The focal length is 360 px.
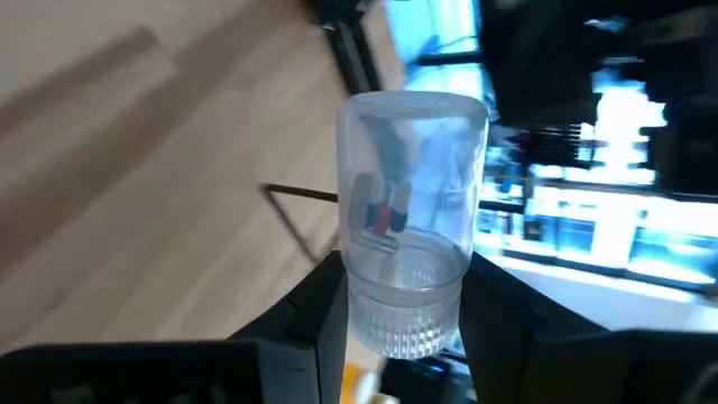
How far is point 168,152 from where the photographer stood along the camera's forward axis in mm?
339

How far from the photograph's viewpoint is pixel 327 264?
93 mm

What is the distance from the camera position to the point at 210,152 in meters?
0.375

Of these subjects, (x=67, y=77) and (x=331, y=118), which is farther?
(x=331, y=118)

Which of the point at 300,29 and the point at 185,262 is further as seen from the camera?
the point at 300,29

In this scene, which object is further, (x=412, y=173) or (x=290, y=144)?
(x=290, y=144)

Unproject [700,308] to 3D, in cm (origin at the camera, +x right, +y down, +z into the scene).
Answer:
(342.1, 108.8, 368.2)

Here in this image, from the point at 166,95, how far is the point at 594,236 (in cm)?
459.6

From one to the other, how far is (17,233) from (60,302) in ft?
0.204

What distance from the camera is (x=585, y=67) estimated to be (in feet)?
0.513

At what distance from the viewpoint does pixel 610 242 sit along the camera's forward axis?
3973 millimetres

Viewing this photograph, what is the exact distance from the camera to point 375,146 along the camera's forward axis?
87 mm

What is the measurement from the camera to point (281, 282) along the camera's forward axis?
490 mm

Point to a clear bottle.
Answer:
[406,213]

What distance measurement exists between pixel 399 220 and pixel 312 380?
4.4cm

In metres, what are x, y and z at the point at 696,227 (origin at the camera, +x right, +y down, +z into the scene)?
(3.280, 0.253, 3.574)

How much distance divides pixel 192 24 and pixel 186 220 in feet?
0.621

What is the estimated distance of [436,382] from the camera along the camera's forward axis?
2.574 m
